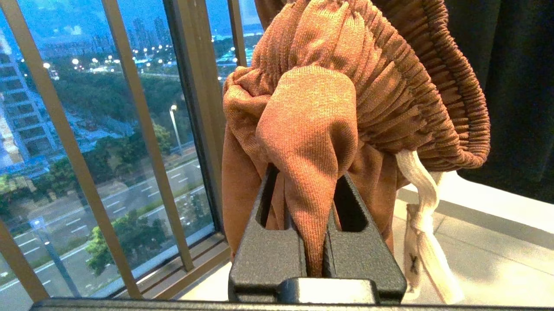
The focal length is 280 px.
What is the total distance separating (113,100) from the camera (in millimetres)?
556

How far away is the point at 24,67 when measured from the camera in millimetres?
451

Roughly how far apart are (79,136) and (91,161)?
0.172ft

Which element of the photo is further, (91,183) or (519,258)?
(519,258)

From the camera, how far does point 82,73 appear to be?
1.676 ft

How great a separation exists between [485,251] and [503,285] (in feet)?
0.552

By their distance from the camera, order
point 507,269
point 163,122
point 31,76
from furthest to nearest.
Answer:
point 507,269, point 163,122, point 31,76

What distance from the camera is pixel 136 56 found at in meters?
0.591

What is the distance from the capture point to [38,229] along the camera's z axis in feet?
1.646

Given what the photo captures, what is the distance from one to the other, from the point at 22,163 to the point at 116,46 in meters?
0.261

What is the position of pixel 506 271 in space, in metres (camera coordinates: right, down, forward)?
(0.841, 0.406, 1.022)

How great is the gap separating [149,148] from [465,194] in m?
1.366

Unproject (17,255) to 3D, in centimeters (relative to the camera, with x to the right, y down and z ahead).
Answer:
(-42.9, 15.6, 46.6)

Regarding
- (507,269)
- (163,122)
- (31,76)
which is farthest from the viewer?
(507,269)

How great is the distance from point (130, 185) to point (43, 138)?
0.586ft

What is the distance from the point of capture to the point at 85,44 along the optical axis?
50.7cm

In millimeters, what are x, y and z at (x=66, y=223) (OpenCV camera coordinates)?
(-396, 117, 529)

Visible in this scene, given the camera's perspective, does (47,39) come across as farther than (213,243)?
No

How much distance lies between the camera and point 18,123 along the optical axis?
460 mm

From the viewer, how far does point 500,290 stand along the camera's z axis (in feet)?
3.136

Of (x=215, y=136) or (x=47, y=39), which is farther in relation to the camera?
(x=215, y=136)

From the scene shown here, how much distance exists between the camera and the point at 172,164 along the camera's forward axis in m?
0.696

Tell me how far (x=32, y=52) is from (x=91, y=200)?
262 mm
